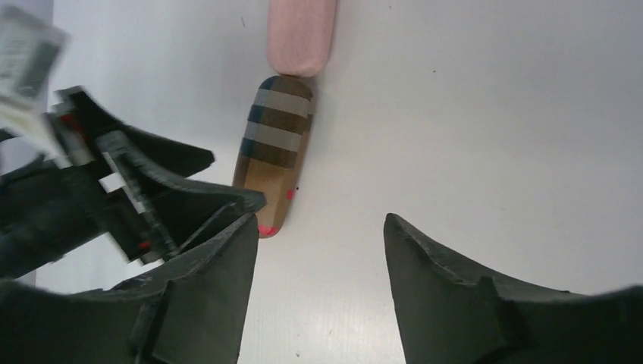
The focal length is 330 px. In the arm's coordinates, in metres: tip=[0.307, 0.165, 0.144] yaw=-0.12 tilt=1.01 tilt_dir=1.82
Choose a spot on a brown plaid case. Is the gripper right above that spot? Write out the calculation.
Brown plaid case: pixel (277, 129)
Where the gripper would land: (406, 204)
Offset right in the picture ~ -0.108 m
Offset up in the picture ~ 0.068 m
Picture right, in the arm's axes = (cos(yaw), sin(yaw)) = (cos(-0.12), sin(-0.12)) = (0.993, -0.120)
Picture up, in the arm's axes = (-sin(yaw), cos(yaw)) = (0.120, 0.993)
Move = offset right * picture right + offset up * picture up = -0.108 * (0.993, -0.120) + 0.068 * (0.120, 0.993) = (-0.099, 0.080) m
Goal = tip + move = (0.307, 0.165) + (-0.099, 0.080) = (0.208, 0.245) m
Length of the move = sqrt((-0.099)**2 + 0.080**2) = 0.127 m
Lined up (within 0.02 m)? 0.127 >= 0.02, so no
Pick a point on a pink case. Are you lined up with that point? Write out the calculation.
Pink case: pixel (300, 18)
Where the gripper would land: (406, 204)
Offset right in the picture ~ -0.087 m
Offset up in the picture ~ 0.167 m
Picture right, in the arm's axes = (cos(yaw), sin(yaw)) = (cos(-0.12), sin(-0.12)) = (0.993, -0.120)
Picture up, in the arm's axes = (-sin(yaw), cos(yaw)) = (0.120, 0.993)
Move = offset right * picture right + offset up * picture up = -0.087 * (0.993, -0.120) + 0.167 * (0.120, 0.993) = (-0.066, 0.176) m
Goal = tip + move = (0.307, 0.165) + (-0.066, 0.176) = (0.241, 0.341) m
Length of the move = sqrt((-0.066)**2 + 0.176**2) = 0.188 m
Lined up (within 0.02 m)? 0.188 >= 0.02, so no
